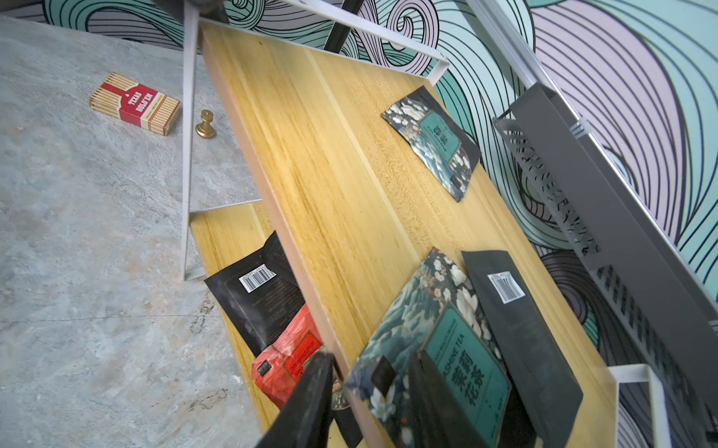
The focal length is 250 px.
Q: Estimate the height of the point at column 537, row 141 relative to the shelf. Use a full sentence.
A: The point at column 537, row 141 is 2.2 centimetres above the shelf.
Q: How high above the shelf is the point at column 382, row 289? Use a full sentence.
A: Measured up from the shelf, the point at column 382, row 289 is at 0.0 centimetres.
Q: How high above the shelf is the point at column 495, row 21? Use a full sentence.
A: The point at column 495, row 21 is 4.0 centimetres above the shelf.
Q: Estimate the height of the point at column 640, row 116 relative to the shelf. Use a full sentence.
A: Relative to the shelf, the height of the point at column 640, row 116 is 10.3 centimetres.
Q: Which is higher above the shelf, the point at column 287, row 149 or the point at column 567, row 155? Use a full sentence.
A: The one that's higher is the point at column 567, row 155.
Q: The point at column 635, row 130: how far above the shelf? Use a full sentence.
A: Measured up from the shelf, the point at column 635, row 130 is at 9.1 centimetres.
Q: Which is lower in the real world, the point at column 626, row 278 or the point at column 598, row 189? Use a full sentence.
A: The one that's lower is the point at column 626, row 278.
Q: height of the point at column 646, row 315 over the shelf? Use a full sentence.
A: The point at column 646, row 315 is 1.6 centimetres above the shelf.
